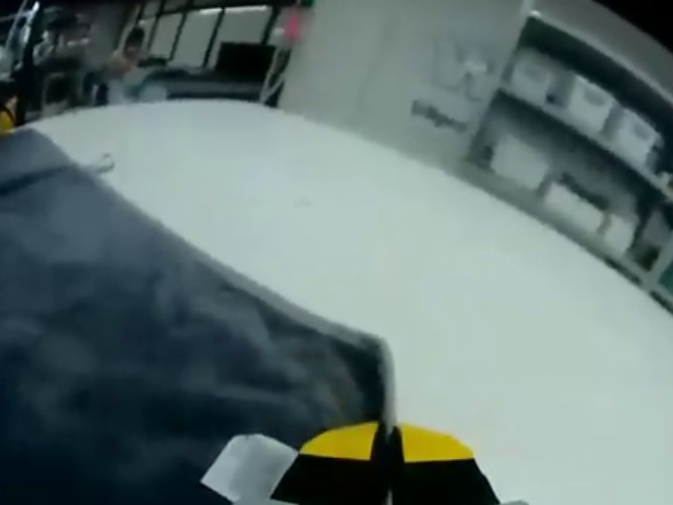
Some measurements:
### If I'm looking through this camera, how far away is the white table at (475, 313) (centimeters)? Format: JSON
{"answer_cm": 21.1}

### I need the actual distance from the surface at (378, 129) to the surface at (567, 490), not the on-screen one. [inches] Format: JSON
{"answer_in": 101.6}

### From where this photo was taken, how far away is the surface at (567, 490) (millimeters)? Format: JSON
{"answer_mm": 88}

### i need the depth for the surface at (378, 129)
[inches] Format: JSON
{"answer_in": 94.5}

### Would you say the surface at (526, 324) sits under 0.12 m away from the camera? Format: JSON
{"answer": false}

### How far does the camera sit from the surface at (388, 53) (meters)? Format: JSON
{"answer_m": 2.137}

